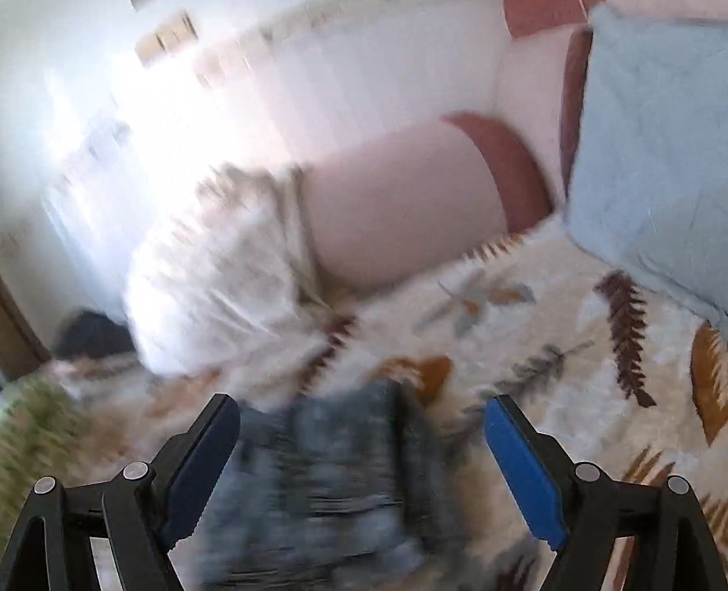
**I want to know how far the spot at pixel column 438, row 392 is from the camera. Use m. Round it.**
0.35 m.

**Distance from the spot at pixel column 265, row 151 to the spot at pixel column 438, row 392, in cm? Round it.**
I'd say 71 cm.

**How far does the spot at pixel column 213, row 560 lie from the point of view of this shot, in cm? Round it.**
22 cm, roughly.

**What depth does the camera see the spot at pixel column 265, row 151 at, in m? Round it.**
It's about 0.80 m away.

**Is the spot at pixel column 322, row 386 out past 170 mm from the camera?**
yes

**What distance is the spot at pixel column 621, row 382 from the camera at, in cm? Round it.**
It's about 26 cm away.

